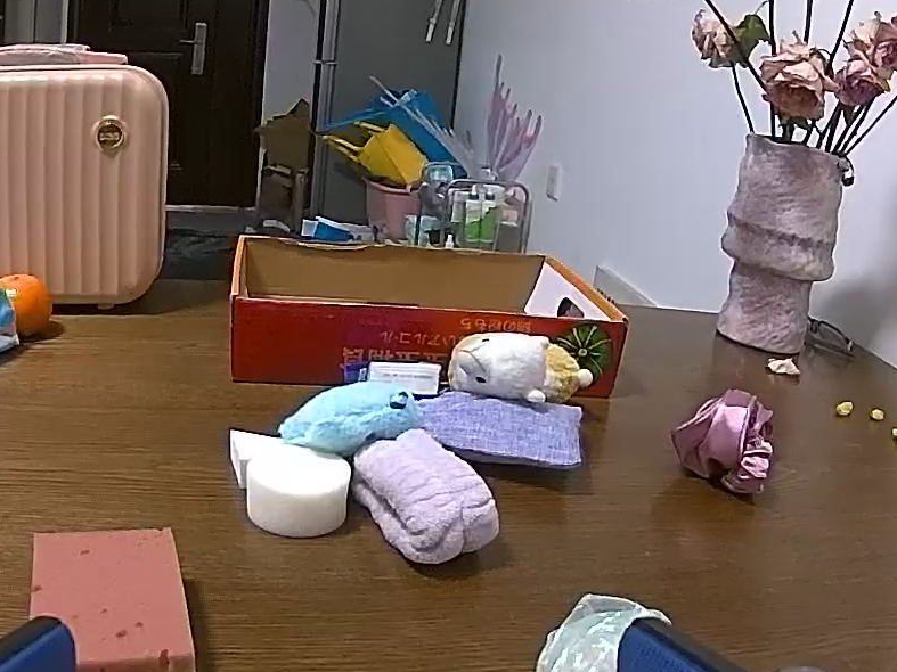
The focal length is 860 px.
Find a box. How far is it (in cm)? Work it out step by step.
Pixel: (318, 310)
Edges: (231, 307), (626, 332)
Size in pixels = √((626 - 231)² + (332 - 307)²) = 396 px
Real size ≈ 32.4 cm
Distance from the camera = focal length × real size / size in pixels = 860 × 32.4 / 396 = 70.4 cm
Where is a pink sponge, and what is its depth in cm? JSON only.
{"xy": [109, 588], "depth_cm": 36.8}
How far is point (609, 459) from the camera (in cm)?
60.5
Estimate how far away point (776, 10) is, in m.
1.139
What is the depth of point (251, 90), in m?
4.787
